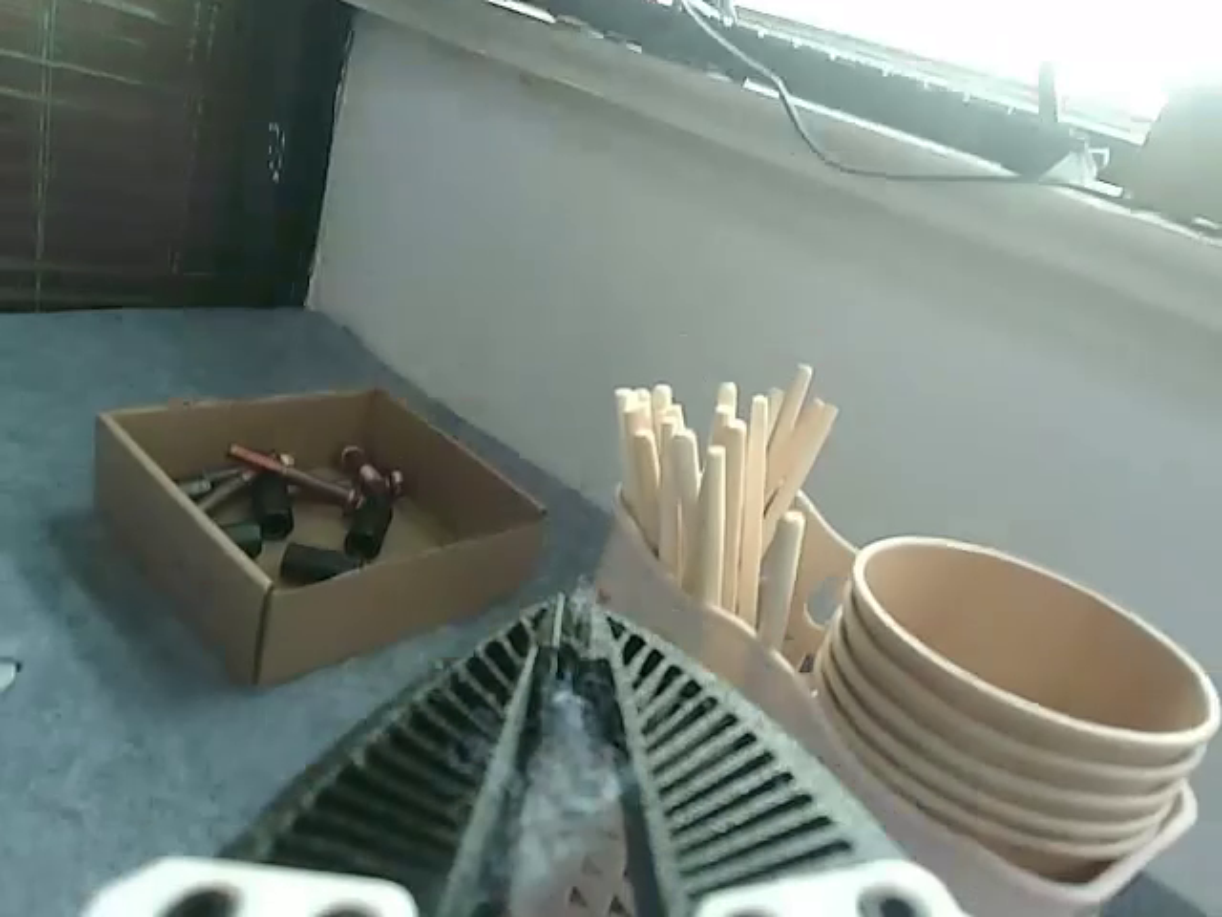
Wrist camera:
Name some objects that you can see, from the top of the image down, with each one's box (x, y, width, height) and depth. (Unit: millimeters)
- beige stick: [766, 365, 47, 132]; 259 mm
- cardboard box: [95, 392, 449, 292]; 465 mm
- beige stick: [764, 399, 74, 151]; 260 mm
- beige stick: [659, 416, 23, 163]; 217 mm
- beige stick: [668, 430, 33, 153]; 211 mm
- beige stick: [632, 430, 27, 118]; 221 mm
- beige stick: [689, 445, 37, 163]; 210 mm
- black cylinder: [250, 472, 44, 69]; 415 mm
- black cylinder: [344, 497, 49, 63]; 432 mm
- black cylinder: [221, 522, 42, 36]; 396 mm
- beige plastic cup: [852, 537, 368, 229]; 211 mm
- black cylinder: [281, 543, 80, 42]; 391 mm
- beige plastic cup: [838, 596, 367, 214]; 155 mm
- beige plastic cup: [817, 623, 357, 219]; 156 mm
- beige plastic cup: [819, 680, 340, 203]; 160 mm

